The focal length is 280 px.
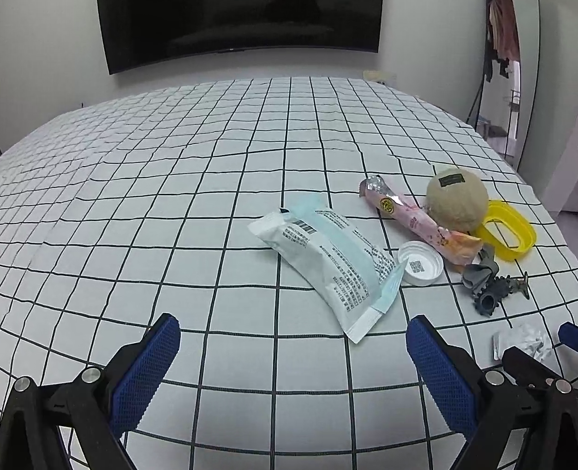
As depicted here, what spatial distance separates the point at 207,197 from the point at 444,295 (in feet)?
0.790

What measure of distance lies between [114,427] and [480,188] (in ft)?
0.980

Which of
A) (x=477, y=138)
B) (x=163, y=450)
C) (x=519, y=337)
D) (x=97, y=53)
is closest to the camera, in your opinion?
(x=163, y=450)

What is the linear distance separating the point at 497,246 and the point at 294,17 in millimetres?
1302

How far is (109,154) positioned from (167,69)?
1.191 meters

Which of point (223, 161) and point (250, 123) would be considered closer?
point (223, 161)

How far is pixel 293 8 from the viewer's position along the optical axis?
3.234 feet

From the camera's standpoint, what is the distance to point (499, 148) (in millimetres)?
1623

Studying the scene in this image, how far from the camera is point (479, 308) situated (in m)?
0.179

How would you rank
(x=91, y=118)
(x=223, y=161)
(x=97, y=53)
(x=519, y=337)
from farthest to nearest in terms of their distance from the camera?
(x=97, y=53), (x=91, y=118), (x=223, y=161), (x=519, y=337)

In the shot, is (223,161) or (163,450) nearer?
(163,450)

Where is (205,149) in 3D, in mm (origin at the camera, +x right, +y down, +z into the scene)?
(-112, -115, 358)

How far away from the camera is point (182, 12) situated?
0.960m

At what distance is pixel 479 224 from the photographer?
0.217 m

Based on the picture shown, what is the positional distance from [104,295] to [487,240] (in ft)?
1.149

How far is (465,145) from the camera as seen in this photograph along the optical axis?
1.259ft

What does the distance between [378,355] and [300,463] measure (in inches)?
3.35

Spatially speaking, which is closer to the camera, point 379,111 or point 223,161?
point 223,161

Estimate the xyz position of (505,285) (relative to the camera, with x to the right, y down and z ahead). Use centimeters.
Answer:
(17.9, 4.1, 18.2)

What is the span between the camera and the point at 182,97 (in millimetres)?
543

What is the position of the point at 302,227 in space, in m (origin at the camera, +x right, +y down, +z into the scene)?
(0.010, -0.005, 0.196)

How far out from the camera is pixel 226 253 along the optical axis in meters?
0.231

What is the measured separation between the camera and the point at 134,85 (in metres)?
1.258
